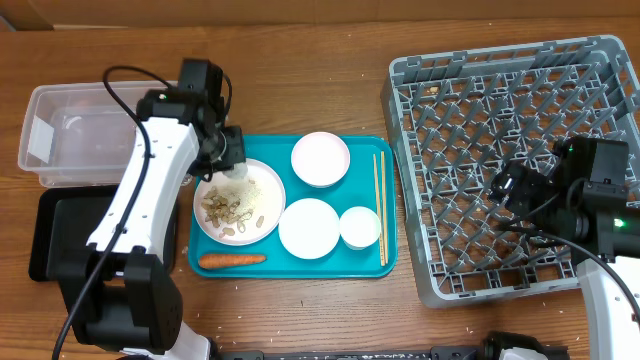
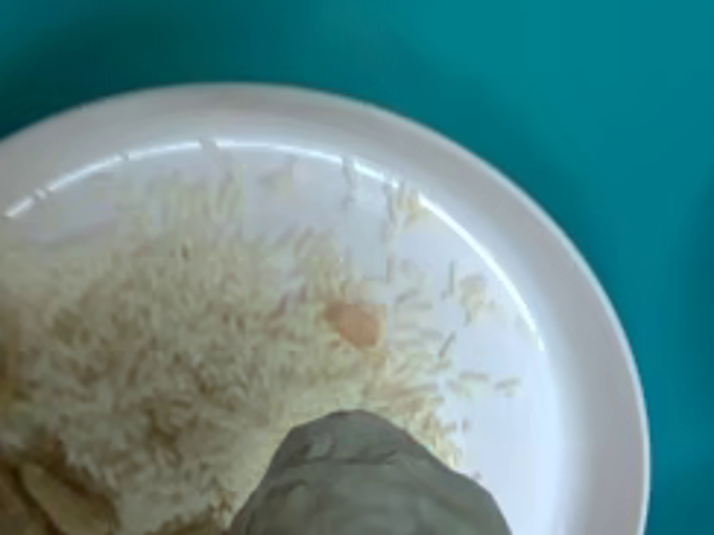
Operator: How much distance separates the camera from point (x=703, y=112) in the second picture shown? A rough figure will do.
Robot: 22 cm
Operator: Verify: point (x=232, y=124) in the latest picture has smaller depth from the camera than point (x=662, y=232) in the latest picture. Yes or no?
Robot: yes
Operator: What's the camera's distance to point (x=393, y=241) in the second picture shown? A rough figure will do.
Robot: 21 cm
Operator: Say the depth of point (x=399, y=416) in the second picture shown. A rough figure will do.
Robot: 22 cm
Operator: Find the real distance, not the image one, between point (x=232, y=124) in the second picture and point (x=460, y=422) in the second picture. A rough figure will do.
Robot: 9 cm
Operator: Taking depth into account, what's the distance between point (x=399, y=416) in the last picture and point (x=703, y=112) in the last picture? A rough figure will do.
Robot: 10 cm
